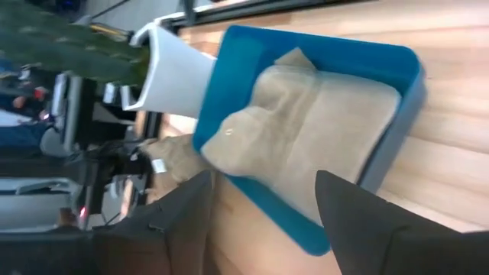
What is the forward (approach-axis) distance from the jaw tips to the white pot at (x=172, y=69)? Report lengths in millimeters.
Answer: 271 mm.
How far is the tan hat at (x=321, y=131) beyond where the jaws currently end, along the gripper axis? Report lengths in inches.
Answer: 4.2 in.
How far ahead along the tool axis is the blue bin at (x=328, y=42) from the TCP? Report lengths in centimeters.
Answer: 14.9 cm.
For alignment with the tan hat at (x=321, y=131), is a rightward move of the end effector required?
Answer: Yes.
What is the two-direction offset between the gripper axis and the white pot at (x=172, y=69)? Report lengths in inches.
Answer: Left 4.4 in and up 1.0 in.
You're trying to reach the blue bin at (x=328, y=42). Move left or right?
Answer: Right.
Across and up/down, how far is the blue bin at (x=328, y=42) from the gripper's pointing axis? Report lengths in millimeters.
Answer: Right 69 mm and up 60 mm.
